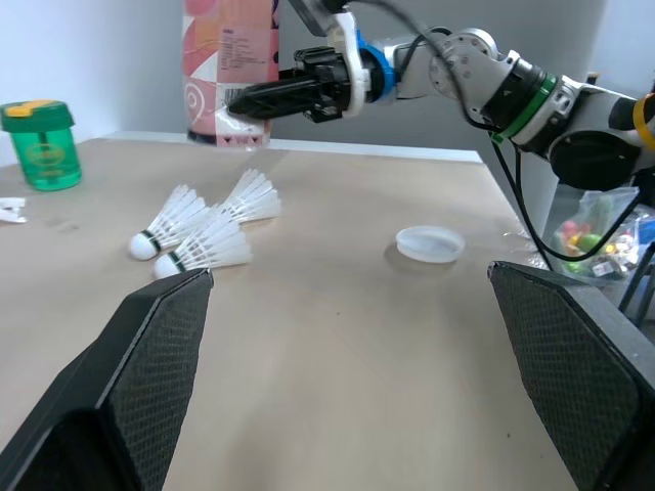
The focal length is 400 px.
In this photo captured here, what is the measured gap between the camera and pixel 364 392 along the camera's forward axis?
0.231 metres

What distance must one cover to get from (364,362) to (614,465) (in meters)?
0.197

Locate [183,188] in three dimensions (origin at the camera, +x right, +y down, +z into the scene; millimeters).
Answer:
(-138, -55, 386)

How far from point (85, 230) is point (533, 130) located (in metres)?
0.446

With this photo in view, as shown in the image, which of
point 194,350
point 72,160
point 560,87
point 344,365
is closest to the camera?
point 194,350

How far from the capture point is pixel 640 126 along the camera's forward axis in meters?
0.309

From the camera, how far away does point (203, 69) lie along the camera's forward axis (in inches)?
13.04

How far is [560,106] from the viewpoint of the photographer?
34.3cm

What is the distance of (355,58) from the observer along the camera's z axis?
1.166ft

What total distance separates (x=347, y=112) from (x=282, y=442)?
289 mm

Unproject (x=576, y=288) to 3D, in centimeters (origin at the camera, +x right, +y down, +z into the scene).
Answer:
(4.7, 0.8, 7.4)

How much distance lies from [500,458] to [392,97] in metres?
0.320

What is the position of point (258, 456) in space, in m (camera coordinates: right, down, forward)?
(-0.033, 0.102, 0.192)

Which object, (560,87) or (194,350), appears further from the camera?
(560,87)

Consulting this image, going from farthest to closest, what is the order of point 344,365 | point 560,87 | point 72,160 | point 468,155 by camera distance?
point 468,155, point 72,160, point 560,87, point 344,365

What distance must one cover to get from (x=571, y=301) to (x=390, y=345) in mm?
203

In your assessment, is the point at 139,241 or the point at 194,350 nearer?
the point at 194,350

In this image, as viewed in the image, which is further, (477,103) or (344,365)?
(477,103)

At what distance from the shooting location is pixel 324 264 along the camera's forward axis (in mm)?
362

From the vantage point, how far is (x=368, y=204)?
0.492 meters

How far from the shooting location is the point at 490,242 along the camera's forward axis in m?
0.407

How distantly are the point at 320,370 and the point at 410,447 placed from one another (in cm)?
6.9

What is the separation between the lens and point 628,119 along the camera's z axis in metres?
0.315
